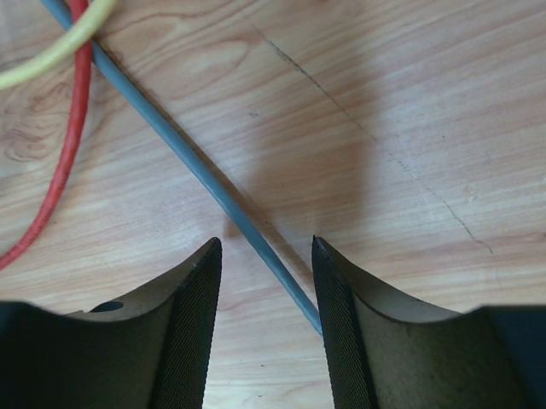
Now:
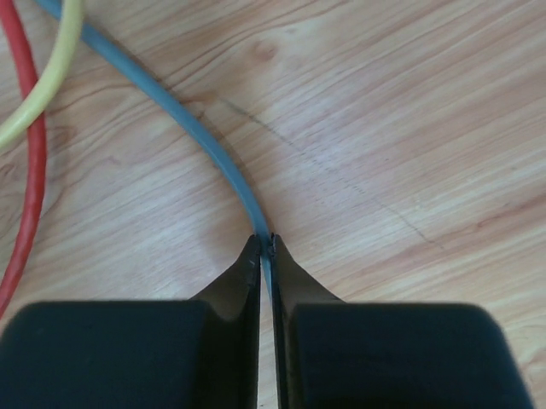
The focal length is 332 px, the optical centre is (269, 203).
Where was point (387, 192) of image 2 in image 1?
[437, 175]
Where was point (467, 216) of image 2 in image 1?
[533, 221]
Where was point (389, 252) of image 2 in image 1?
[426, 243]
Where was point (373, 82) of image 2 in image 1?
[445, 40]
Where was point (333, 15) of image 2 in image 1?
out of view
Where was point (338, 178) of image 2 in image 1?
[382, 149]
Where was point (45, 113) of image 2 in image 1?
[97, 36]
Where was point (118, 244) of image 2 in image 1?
[149, 177]
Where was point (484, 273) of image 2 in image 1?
[539, 293]
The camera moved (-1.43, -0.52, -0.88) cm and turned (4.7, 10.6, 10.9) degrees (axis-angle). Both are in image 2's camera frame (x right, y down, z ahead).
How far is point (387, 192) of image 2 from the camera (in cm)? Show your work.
In image 1: (437, 175)
Lens distortion: small
Without the rotation = (437, 175) rotated by (-4.7, -10.6, -10.9) degrees = (360, 180)
Parallax in x = 360 − 387 = -27 px
Pixels from centre = 360 − 269 = 91 px
Depth = (focal length × move right − pixels from centre × move ahead) ÷ parallax = (332 × (-1.43) − 91 × (-0.88)) ÷ (-27) = (-474.76 − (-80.08)) ÷ (-27) = -394.68 ÷ (-27) = 14.6 cm
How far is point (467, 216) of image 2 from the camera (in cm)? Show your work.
In image 1: (533, 221)
Lens distortion: small
Without the rotation = (533, 221) rotated by (-4.7, -10.6, -10.9) degrees = (447, 205)
Parallax in x = 447 − 467 = -20 px
Pixels from centre = 447 − 269 = 178 px
Depth = (focal length × move right − pixels from centre × move ahead) ÷ parallax = (332 × (-1.43) − 178 × (-0.88)) ÷ (-20) = (-474.76 − (-156.64)) ÷ (-20) = -318.12 ÷ (-20) = 15.9 cm
